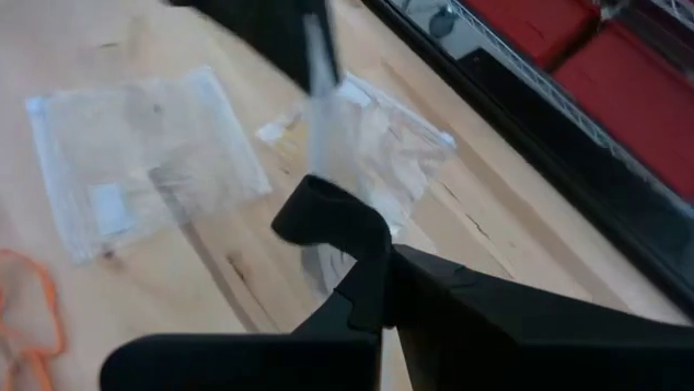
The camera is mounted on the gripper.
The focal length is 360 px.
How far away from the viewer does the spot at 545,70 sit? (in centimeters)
~114.9 cm
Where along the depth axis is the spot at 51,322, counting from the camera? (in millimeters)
~227 mm
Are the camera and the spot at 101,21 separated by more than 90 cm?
no
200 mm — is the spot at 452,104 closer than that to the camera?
no
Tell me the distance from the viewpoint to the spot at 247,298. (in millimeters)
~265 mm
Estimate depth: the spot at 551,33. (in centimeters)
~110.5 cm
